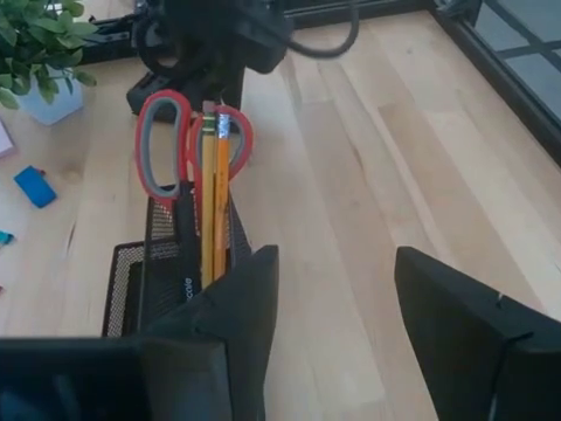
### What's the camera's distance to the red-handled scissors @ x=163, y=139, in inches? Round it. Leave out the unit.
17

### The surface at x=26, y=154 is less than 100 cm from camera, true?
yep

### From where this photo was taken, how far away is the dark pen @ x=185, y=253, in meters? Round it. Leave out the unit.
0.25

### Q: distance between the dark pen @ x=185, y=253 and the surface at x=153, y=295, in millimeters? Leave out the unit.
33

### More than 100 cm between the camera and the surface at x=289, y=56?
nope

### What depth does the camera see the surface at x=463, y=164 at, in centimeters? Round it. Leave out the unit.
38

